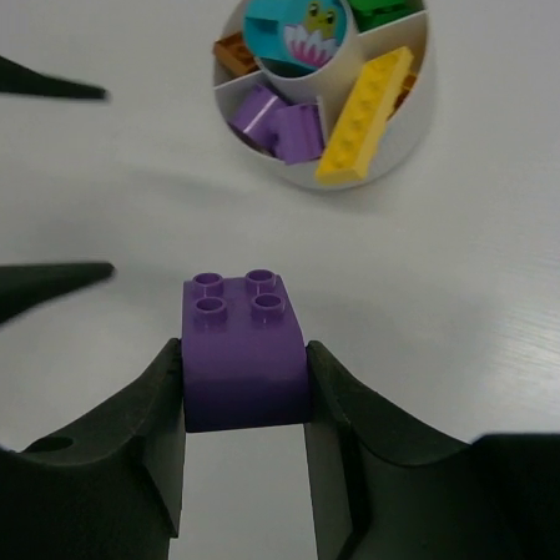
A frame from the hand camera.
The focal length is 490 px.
If the long yellow brick at (363, 95) and the purple four-stud brick at (238, 329) traded places in a tray, with the purple four-stud brick at (238, 329) moving to where the long yellow brick at (363, 95) is, which way in the image would the purple four-stud brick at (238, 329) move, right or left? Right.
A robot reported the long yellow brick at (363, 95) as the more distant object compared with the purple four-stud brick at (238, 329). Was that report accurate? Yes.
First claim: the purple four-stud brick at (238, 329) is not nearer the camera than the long yellow brick at (363, 95). Second claim: the long yellow brick at (363, 95) is not nearer the camera than the purple four-stud brick at (238, 329). Which is accurate, the second claim or the first claim? The second claim.
If a person described the purple four-stud brick at (238, 329) as being to the left of the long yellow brick at (363, 95) here, did they make an error? No.
